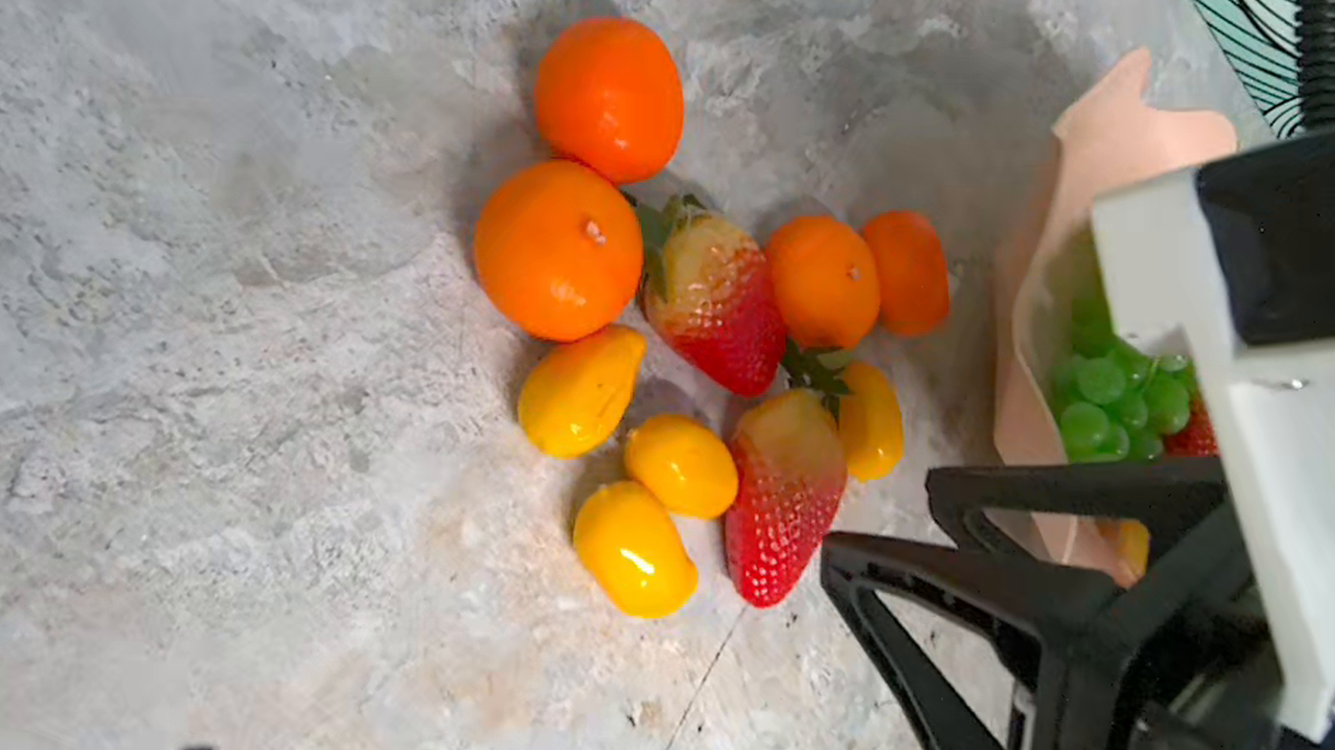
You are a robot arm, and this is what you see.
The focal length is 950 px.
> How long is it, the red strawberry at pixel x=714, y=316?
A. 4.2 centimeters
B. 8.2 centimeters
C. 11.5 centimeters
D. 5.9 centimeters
D.
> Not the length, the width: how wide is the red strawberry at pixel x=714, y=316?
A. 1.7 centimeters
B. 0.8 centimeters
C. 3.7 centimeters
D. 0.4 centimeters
C.
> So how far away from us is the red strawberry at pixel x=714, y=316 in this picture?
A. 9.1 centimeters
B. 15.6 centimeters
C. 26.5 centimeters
C.
